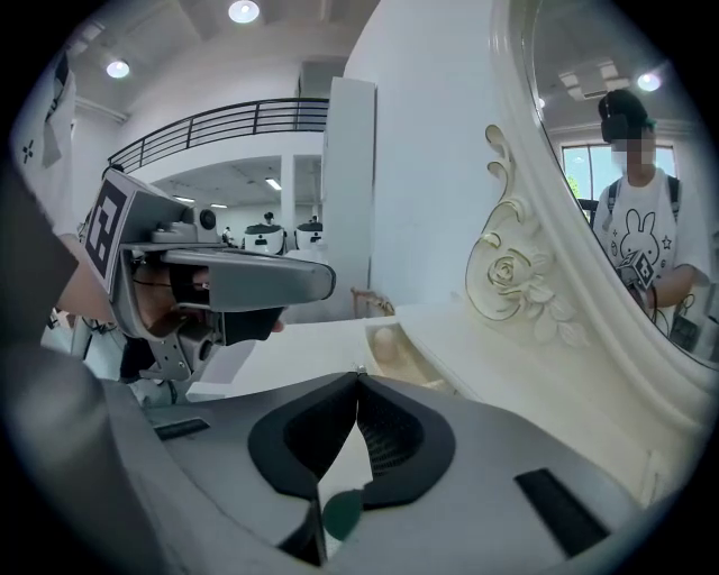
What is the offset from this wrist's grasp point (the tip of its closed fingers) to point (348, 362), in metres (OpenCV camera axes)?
(-0.014, 0.086, 0.184)

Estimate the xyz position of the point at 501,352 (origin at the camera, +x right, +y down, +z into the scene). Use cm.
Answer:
(19.1, 9.0, 18.1)

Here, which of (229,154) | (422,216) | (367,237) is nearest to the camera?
(422,216)

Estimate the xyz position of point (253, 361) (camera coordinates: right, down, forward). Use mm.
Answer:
(-199, 140, 269)

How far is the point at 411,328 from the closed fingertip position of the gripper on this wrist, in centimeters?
16.5

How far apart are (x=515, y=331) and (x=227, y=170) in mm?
4409

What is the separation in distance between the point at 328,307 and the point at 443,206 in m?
0.809

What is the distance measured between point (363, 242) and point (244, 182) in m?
4.343

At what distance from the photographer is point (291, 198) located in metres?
2.715

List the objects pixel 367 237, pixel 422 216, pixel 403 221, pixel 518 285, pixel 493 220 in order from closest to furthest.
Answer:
pixel 518 285, pixel 493 220, pixel 422 216, pixel 403 221, pixel 367 237

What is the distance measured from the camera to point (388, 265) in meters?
0.734

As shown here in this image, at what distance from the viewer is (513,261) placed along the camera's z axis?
176mm

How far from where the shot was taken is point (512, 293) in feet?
0.590

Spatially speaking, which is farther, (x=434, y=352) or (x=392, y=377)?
(x=392, y=377)

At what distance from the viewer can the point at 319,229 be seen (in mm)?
2235

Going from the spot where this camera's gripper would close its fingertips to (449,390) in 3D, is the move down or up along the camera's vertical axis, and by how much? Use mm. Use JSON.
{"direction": "down", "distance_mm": 74}

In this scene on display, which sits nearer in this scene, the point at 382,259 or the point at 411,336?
the point at 411,336

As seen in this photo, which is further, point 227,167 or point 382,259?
point 227,167

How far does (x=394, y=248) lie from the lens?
2.160ft

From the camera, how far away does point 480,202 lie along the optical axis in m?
0.255

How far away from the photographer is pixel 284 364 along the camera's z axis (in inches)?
10.76

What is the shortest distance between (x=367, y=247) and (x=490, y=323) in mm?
795

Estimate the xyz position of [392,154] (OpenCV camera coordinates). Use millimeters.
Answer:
(134, -548, 594)

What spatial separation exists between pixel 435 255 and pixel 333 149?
2.583 ft

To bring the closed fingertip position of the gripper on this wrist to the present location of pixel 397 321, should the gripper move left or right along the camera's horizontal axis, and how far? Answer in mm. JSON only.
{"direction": "right", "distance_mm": 72}

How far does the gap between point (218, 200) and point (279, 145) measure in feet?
9.404

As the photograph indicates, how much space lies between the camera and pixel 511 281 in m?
0.176
